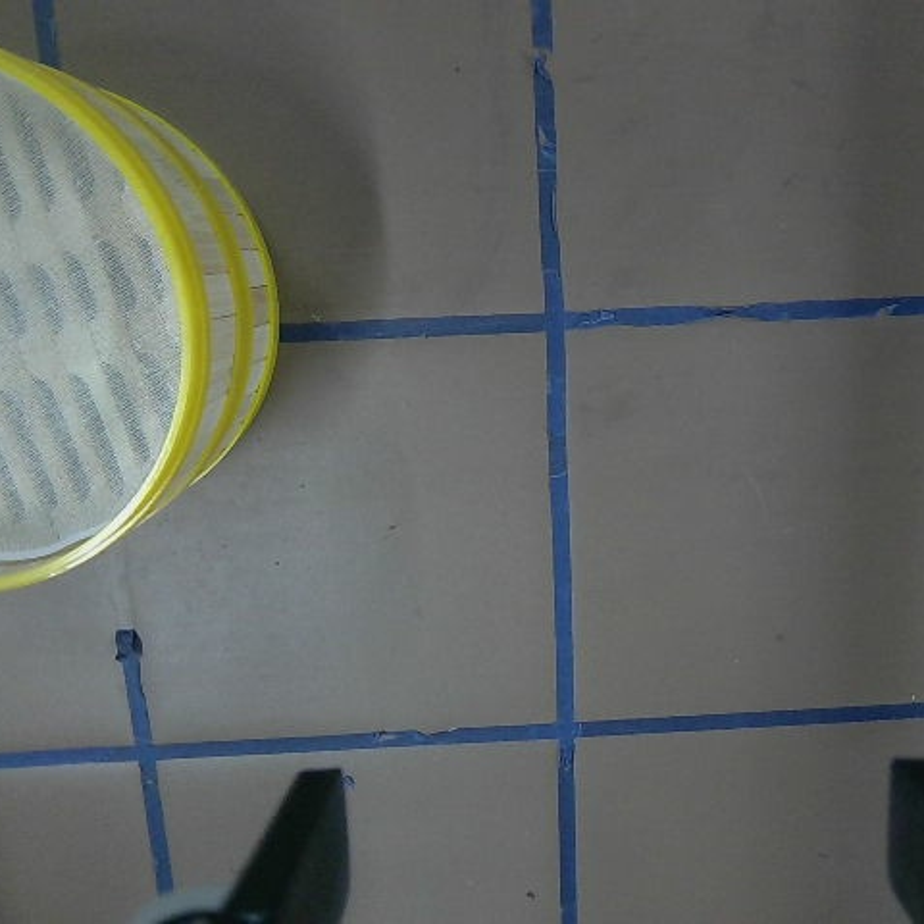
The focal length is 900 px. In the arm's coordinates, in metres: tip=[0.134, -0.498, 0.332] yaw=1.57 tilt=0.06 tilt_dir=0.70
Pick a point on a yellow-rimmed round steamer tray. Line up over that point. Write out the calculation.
Yellow-rimmed round steamer tray: pixel (102, 312)
Spot straight below the gripper: (544, 472)
Gap right in the image ≈ -0.189 m
Gap up in the image ≈ 0.091 m
Image right, in the arm's axes = (cos(yaw), sin(yaw)) = (cos(1.57), sin(1.57)) = (0.001, 1.000)
Image up, in the arm's axes = (-sin(yaw), cos(yaw)) = (-1.000, 0.001)
Move = gap right × image right + gap up × image up = -0.189 × (0.001, 1.000) + 0.091 × (-1.000, 0.001) = (-0.091, -0.189) m
Target = tip + move = (0.134, -0.498) + (-0.091, -0.189) = (0.043, -0.687) m
Distance to move = √((-0.091)² + (-0.189)²) = 0.210 m
Already lined up (within 0.02 m)? 0.210 ≥ 0.02, so no
